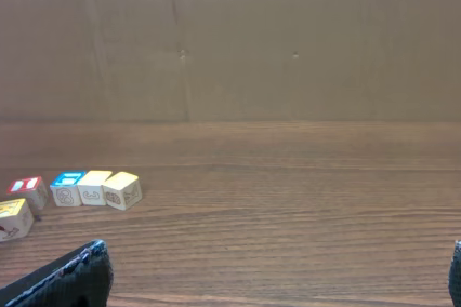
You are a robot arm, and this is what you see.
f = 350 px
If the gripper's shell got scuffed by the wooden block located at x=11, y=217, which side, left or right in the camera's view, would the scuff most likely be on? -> left
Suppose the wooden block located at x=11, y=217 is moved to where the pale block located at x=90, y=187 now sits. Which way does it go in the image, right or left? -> right
